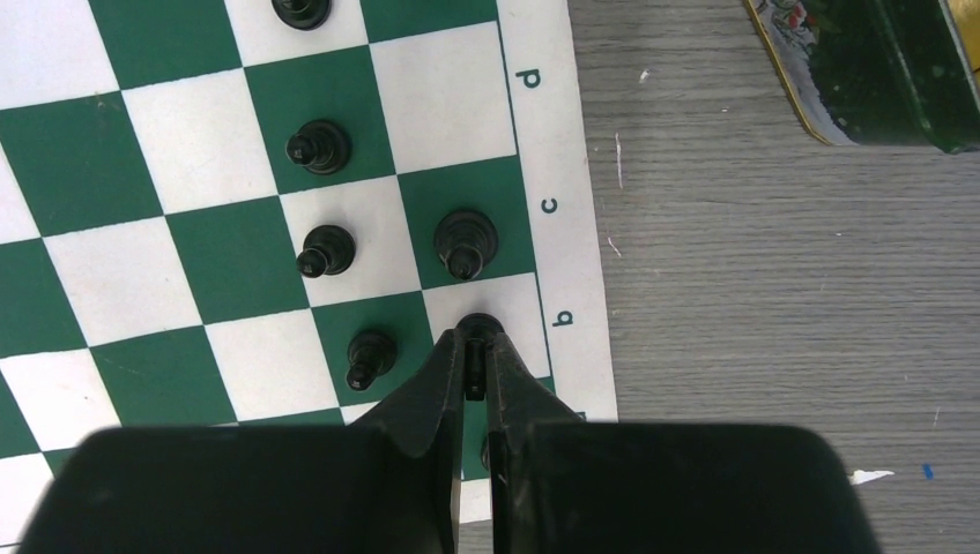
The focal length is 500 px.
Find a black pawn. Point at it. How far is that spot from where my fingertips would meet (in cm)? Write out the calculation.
Where the fingertips would meet: pixel (473, 343), depth: about 14.9 cm
Black pawn: pixel (372, 351), depth: about 15.9 cm
Ahead = object depth - fingertip depth = 15.9 - 14.9 = 1.0 cm
Right of the fingertips: about -3.2 cm
Down from the fingertips: about 0.4 cm
Total distance = sqrt(ahead^2 + right^2 + down^2) = sqrt(1.0^2 + (-3.2)^2 + 0.4^2) = 3.4 cm
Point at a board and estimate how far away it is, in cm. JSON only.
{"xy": [171, 329], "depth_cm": 16.5}
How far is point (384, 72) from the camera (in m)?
0.14
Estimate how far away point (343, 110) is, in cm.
14.6
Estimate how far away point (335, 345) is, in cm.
16.7
